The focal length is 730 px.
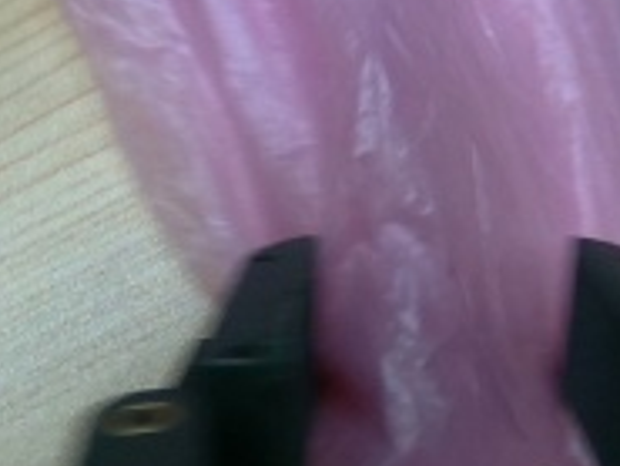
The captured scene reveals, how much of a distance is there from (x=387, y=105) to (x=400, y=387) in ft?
0.14

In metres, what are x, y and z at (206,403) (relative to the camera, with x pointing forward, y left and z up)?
(0.075, 0.011, -0.018)

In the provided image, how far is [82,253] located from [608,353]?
8.1 centimetres

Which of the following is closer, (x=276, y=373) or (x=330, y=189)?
(x=276, y=373)

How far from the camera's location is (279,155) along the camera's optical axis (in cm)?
11.0

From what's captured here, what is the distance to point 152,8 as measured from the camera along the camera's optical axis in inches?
4.79

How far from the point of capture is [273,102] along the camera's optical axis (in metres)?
0.11

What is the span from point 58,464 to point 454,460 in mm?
58

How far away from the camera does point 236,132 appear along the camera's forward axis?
112mm

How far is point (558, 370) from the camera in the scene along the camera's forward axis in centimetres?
9.4

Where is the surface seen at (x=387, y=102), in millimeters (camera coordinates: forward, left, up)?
(111, -12, 20)

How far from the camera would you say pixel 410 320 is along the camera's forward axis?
9.8 cm

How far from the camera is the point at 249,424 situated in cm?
7.6

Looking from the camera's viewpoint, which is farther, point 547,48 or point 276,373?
point 547,48

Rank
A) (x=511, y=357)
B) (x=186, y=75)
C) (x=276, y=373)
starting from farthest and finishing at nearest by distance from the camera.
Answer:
(x=186, y=75)
(x=511, y=357)
(x=276, y=373)

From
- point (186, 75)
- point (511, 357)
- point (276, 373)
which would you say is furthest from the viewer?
point (186, 75)

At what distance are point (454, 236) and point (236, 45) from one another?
46mm

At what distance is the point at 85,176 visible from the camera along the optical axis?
0.409 ft

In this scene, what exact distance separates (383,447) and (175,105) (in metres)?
0.06

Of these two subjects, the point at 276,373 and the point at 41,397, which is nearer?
the point at 276,373

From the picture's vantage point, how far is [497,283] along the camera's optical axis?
0.324 feet

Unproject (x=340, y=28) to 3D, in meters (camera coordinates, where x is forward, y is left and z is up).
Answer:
(0.117, -0.005, 0.032)
